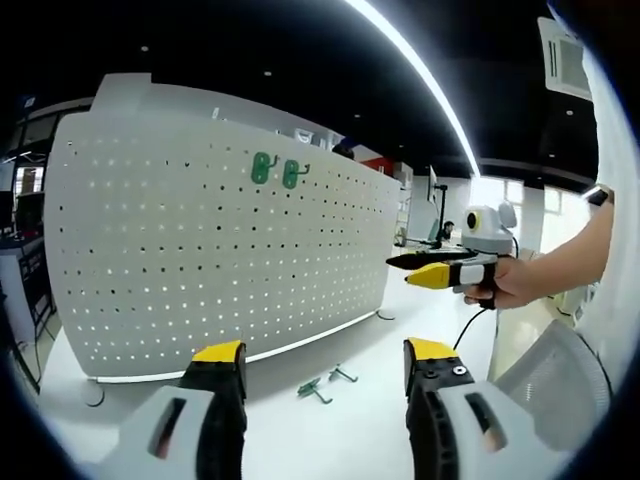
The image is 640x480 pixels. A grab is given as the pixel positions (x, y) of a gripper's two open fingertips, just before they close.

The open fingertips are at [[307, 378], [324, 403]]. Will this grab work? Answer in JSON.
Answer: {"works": true}

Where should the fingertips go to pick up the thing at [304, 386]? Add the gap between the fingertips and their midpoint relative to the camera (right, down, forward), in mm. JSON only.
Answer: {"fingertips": [[297, 383], [329, 398]], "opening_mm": 57, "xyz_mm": [-16, 222, 265]}

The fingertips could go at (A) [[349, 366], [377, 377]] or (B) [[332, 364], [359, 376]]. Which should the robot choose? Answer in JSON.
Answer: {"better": "B", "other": "misses"}

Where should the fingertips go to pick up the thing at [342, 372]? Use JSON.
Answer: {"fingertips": [[323, 370], [350, 370]]}

